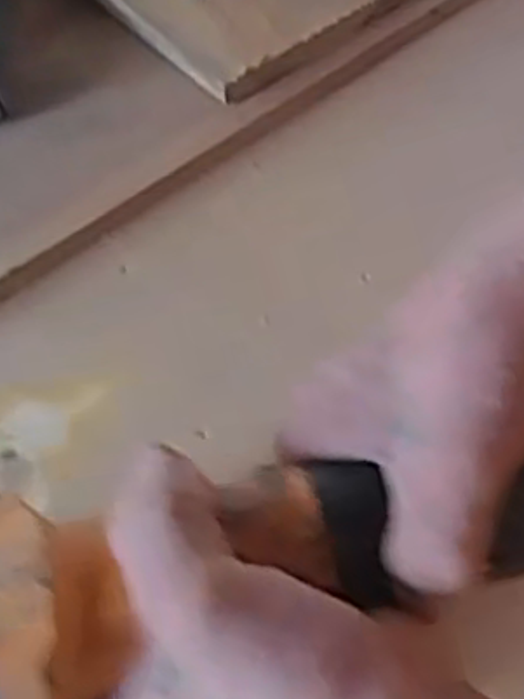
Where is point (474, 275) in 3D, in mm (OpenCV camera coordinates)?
(65, -23, 334)

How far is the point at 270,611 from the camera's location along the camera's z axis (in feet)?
1.002

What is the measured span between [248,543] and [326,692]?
0.192 ft

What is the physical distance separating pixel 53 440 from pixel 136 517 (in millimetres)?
158

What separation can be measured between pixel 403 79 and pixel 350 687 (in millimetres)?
385

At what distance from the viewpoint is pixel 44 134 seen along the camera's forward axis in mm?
571

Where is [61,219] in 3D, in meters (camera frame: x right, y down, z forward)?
(-0.096, -0.062, 0.537)

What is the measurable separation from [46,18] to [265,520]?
38.7 cm

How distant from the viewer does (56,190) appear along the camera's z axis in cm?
54.7

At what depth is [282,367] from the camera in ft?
1.609

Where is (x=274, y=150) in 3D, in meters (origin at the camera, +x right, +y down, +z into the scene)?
(0.007, -0.101, 0.563)

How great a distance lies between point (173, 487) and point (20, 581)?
0.051m

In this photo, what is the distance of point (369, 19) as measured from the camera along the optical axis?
59.9 centimetres

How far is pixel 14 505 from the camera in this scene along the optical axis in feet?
1.116

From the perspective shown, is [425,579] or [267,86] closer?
[425,579]

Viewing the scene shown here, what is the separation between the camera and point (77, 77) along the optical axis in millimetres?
596

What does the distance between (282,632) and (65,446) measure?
0.639 ft

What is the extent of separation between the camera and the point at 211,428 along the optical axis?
473mm

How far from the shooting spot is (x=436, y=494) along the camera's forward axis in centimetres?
31.7
